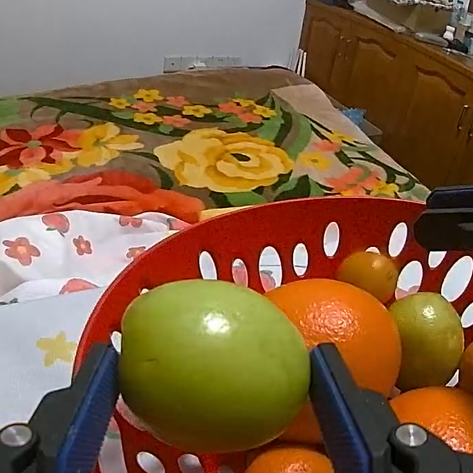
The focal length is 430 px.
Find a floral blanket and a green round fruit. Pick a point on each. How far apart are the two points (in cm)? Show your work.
Floral blanket: pixel (220, 150), depth ≈ 100.8 cm
Green round fruit: pixel (214, 364), depth ≈ 10.2 cm
Gap across the image ≈ 25.3 cm
Depth gap = 100.8 - 10.2 = 90.6 cm
Distance = √(gap across the image² + depth gap²) = √(25.3² + 90.6²) = 94.1 cm
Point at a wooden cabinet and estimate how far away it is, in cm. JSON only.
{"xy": [428, 88], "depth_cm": 143.9}
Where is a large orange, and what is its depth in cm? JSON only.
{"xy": [345, 330], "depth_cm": 17.0}
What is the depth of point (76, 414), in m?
0.09
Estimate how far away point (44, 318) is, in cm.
25.3
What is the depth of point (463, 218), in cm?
16.1
